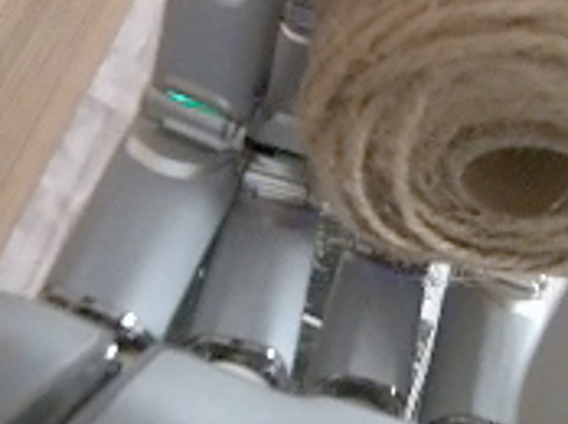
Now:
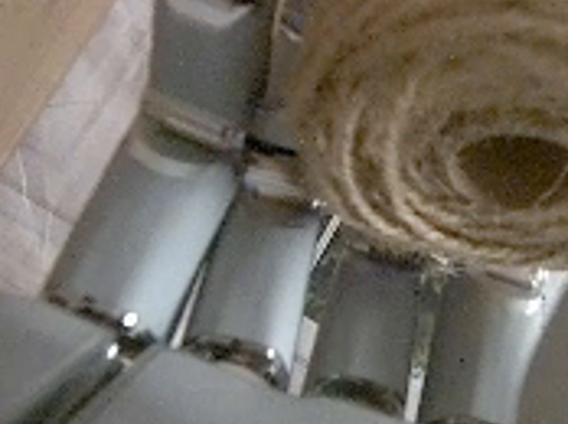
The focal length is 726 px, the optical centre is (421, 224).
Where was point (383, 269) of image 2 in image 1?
on the gripper
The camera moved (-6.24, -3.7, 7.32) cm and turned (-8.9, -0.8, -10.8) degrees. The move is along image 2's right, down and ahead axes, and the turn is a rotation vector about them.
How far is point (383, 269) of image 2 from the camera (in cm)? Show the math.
Same point in image 1: it moves with the camera, so can't triangulate
Depth ≈ 12.8 cm
